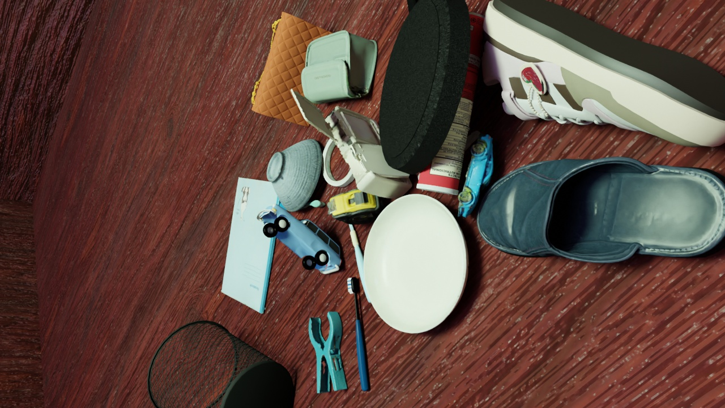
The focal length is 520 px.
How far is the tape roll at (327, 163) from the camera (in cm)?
86.3
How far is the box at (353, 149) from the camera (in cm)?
71.5
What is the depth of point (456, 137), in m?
0.613
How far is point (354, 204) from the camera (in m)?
0.749
